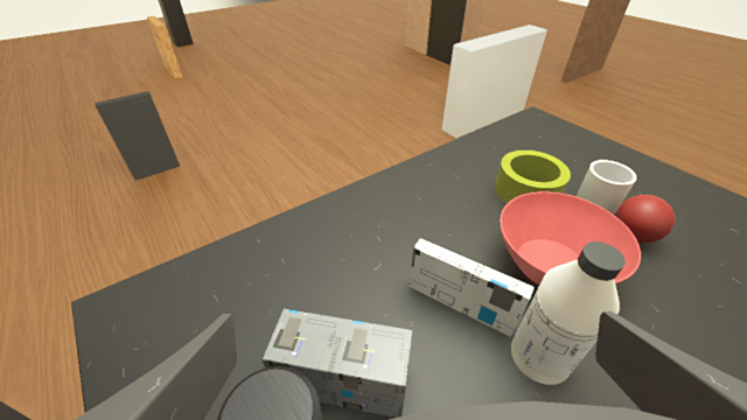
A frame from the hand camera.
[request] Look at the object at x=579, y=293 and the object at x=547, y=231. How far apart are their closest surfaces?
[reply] roughly 3.0 cm
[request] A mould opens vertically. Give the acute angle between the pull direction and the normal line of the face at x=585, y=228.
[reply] roughly 58 deg
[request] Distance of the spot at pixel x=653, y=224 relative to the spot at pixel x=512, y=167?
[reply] roughly 20.9 cm
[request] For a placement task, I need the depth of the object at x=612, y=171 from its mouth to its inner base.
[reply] roughly 5.3 cm
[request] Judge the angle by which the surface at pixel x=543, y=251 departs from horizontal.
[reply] roughly 0 deg
